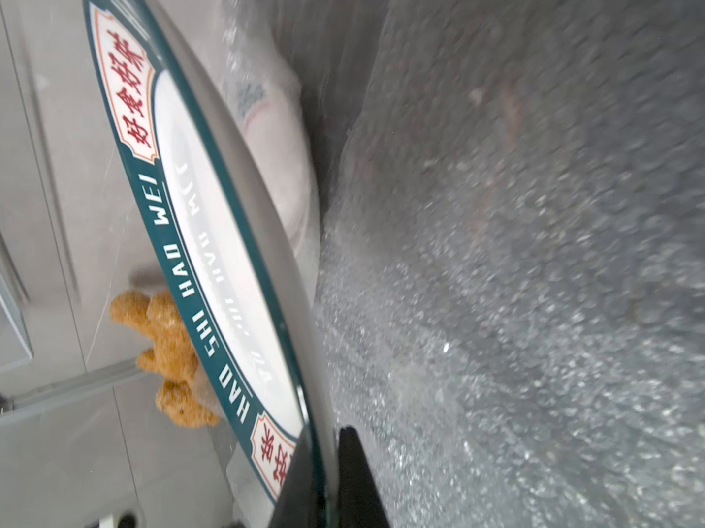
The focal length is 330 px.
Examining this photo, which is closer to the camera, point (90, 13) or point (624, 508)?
point (90, 13)

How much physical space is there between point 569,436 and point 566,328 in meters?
0.059

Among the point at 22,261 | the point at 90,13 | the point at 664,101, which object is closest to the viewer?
the point at 90,13

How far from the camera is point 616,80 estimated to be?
155 mm

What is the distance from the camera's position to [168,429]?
2.929ft

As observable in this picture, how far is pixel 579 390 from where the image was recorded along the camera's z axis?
19.0 centimetres

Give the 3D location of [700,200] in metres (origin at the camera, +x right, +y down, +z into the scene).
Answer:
(0.144, -0.025, 0.144)

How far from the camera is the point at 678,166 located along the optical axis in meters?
0.146

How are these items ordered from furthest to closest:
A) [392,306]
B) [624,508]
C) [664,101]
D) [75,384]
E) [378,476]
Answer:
[75,384]
[378,476]
[392,306]
[624,508]
[664,101]

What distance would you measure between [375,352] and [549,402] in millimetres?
143

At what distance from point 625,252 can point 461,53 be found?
5.44 inches

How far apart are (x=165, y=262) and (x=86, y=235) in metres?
0.512

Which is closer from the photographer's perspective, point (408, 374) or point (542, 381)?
point (542, 381)

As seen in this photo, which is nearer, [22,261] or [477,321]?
[477,321]

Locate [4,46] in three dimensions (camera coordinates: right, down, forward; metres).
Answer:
(-0.396, -0.231, 0.348)

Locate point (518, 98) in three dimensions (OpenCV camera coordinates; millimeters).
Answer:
(91, -86, 186)

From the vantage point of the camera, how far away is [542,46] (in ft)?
0.569

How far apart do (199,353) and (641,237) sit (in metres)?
0.242

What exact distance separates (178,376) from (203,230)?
62.0cm

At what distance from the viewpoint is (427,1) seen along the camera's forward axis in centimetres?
21.5

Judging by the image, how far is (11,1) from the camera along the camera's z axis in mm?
327

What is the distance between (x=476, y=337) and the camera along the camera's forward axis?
231 mm

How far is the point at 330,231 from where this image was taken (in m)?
0.330
